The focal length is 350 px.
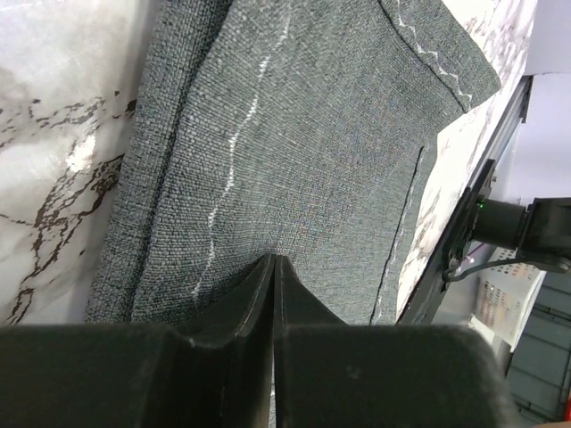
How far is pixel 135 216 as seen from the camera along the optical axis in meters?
0.091

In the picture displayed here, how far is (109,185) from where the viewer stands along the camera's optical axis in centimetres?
9.2

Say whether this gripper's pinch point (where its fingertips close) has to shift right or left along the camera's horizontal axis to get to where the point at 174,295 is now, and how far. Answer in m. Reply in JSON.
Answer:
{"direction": "left", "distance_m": 0.028}

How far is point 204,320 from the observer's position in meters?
0.079

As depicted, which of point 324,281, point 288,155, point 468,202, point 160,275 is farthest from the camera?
point 468,202

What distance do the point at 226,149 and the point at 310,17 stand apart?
0.059 m

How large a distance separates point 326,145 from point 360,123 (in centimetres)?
2.9

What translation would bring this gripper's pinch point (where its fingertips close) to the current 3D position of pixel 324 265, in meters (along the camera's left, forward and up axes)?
(-0.026, 0.041, -0.007)

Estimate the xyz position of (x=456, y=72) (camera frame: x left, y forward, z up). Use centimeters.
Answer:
(-9.6, 19.6, 8.3)

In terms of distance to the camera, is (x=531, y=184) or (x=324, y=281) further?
(x=531, y=184)

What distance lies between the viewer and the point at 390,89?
181 millimetres

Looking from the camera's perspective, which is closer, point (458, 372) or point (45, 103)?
point (458, 372)

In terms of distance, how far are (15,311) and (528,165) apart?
845 millimetres

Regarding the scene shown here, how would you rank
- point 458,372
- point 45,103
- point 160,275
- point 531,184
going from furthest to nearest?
point 531,184
point 160,275
point 45,103
point 458,372

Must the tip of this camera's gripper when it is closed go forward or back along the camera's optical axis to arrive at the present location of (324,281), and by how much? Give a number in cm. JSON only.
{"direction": "forward", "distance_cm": 4.6}

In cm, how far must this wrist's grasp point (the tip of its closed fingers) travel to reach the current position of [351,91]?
8.4

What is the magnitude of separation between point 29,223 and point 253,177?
66 mm

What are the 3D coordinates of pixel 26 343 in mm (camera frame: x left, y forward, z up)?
(24, 32, -12)

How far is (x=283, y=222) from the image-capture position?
0.148 metres

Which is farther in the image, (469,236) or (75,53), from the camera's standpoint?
(469,236)

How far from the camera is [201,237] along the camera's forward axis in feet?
0.351

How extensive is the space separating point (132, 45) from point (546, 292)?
2.761 m

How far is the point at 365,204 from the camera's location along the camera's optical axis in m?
0.207

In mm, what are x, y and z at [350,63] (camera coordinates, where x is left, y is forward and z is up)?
(-27, 150, 67)

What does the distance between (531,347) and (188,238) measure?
2.560 m

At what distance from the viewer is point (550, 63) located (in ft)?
1.842

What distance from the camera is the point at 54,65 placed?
0.249 feet
